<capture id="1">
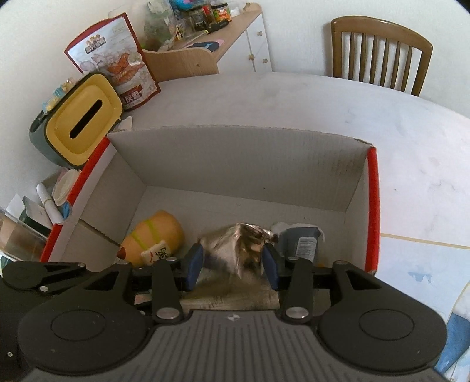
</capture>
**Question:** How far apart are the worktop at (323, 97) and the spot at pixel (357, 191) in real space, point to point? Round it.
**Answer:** 23 cm

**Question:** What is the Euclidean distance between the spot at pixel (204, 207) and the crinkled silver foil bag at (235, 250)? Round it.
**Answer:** 14 cm

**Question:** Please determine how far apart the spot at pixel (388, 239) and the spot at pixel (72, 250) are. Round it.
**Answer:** 33 cm

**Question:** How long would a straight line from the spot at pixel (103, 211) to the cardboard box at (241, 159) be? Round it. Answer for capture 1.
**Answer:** 16 cm

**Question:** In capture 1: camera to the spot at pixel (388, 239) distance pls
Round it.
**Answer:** 19 cm

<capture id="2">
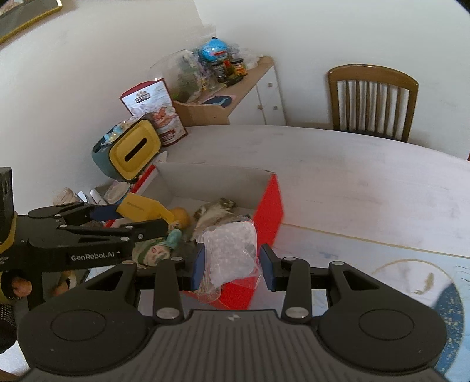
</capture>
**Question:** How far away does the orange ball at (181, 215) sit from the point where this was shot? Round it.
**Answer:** 41 cm

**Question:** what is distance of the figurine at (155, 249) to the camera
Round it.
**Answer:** 38 cm

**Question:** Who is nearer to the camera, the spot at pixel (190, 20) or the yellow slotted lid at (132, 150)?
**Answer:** the yellow slotted lid at (132, 150)

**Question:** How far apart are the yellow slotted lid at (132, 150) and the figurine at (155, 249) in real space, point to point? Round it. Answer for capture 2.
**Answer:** 33 cm

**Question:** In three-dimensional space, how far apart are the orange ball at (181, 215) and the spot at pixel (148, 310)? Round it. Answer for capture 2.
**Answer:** 19 cm

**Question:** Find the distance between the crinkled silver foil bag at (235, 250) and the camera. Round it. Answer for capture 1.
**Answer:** 12 cm

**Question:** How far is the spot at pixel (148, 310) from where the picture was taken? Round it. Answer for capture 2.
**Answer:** 33 cm

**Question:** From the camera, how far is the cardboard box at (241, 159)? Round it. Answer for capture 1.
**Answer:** 20 cm

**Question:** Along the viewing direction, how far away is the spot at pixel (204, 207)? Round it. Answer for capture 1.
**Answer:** 25 cm

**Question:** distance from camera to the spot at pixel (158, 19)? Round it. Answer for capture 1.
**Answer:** 51 cm

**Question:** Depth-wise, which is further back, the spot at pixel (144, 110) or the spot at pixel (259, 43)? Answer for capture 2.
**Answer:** the spot at pixel (259, 43)

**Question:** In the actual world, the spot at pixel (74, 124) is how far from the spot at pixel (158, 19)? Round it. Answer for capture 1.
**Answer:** 49 cm

